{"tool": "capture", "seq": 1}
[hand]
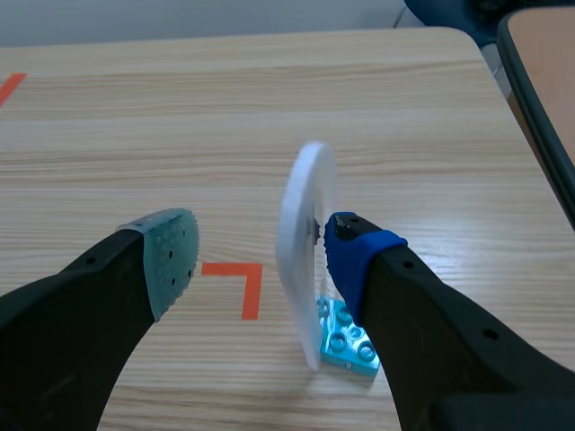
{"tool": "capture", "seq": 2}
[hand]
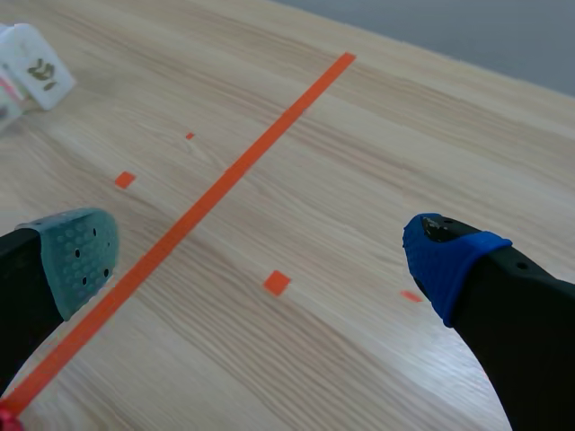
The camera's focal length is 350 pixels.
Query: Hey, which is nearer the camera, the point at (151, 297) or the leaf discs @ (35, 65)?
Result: The point at (151, 297)
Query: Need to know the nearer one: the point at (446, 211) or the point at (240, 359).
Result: The point at (240, 359)
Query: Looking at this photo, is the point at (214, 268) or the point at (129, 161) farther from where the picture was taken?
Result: The point at (129, 161)
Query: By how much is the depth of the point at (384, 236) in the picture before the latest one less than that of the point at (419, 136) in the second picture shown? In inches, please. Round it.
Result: 12 inches
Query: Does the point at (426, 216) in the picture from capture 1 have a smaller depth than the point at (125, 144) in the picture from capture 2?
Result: Yes
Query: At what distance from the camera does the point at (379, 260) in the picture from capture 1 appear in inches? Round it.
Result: Approximately 4 inches
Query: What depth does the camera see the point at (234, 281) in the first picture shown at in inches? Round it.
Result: Approximately 10 inches
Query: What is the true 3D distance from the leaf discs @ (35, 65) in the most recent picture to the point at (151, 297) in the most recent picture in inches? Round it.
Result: Approximately 14 inches
